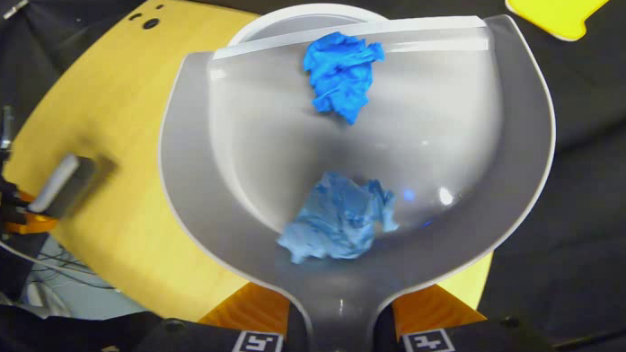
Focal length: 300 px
> So how far away from us is the point at [421, 80] in this picture?
13.3 cm
> Of the two, the point at [467, 132] and the point at [148, 88], which one is farther back?
the point at [148, 88]
> What's the depth of the point at [408, 118] in this frame?
13.6 cm
> Quick check: how far is the point at [408, 118] from the point at [148, 88]?
28.7 cm
> Measure the straight-line distance from the point at [467, 132] to the point at [410, 206].
5.1 cm
> In this picture, how far from the camera is the point at [410, 206]?
13.3 cm
